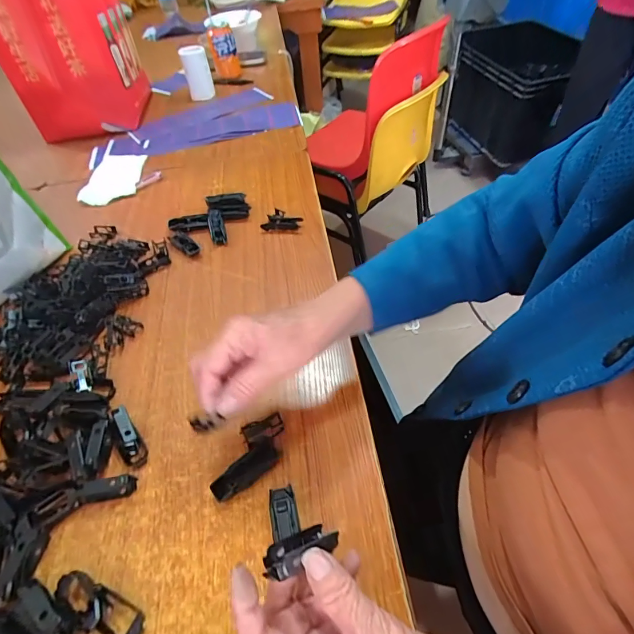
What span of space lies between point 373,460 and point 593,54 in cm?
129.0

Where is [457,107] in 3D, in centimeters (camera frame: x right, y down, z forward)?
(50.9, -75.8, 141.0)

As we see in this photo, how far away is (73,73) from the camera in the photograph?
74.9 cm

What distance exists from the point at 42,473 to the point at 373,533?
0.305 metres

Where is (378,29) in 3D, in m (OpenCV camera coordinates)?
(0.235, -1.092, 1.482)

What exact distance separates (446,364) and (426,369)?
51 mm

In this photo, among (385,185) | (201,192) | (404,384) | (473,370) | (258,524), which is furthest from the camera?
(385,185)

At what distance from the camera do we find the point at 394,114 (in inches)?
33.01

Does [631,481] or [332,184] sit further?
[332,184]

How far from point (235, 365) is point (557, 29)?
183.0 cm

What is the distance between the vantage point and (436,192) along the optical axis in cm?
156.9

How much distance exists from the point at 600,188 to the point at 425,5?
6.784 ft

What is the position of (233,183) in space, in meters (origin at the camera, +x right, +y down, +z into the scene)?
(-0.142, -0.227, 0.663)

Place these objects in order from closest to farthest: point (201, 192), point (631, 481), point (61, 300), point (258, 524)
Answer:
point (631, 481), point (258, 524), point (61, 300), point (201, 192)

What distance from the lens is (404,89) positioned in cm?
87.5

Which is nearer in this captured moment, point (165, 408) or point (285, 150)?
point (165, 408)

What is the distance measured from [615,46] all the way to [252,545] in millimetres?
1426

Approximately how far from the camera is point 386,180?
1.016 meters

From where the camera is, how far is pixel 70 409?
0.393 m

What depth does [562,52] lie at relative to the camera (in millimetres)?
1414

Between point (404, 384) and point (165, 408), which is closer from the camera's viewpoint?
point (165, 408)

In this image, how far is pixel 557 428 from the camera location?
0.264 metres

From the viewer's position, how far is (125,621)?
295mm
